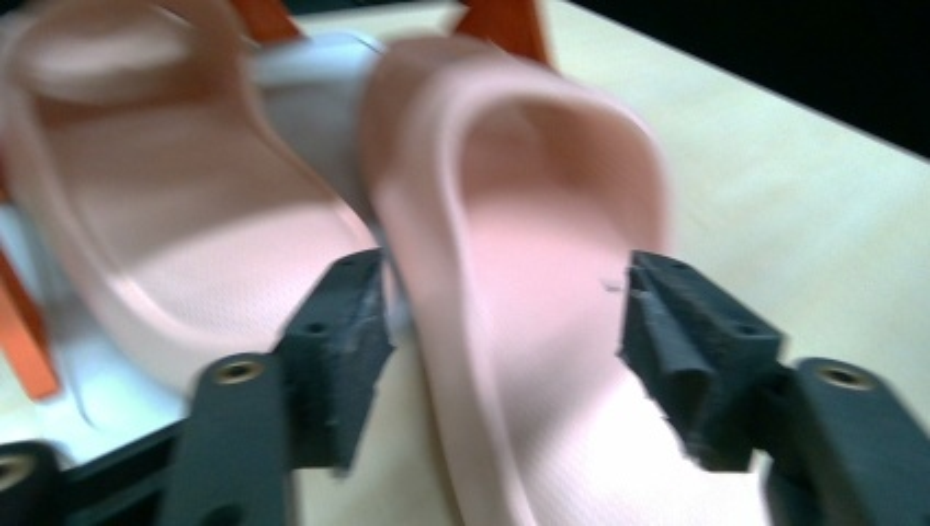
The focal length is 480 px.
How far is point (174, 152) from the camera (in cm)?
18.9
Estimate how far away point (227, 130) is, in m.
0.20
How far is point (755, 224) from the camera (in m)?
0.27
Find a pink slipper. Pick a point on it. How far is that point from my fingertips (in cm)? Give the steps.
Where the fingertips would meet: at (505, 294), depth ≈ 11.4 cm
Pink slipper: at (196, 226), depth ≈ 15.5 cm
Forward = object depth - fingertip depth = 15.5 - 11.4 = 4.1 cm
Right of the fingertips ≈ -9.7 cm
Down from the fingertips ≈ -1.9 cm
Distance = √(forward² + right² + down²) = √(4.1² + (-9.7)² + (-1.9)²) = 10.7 cm
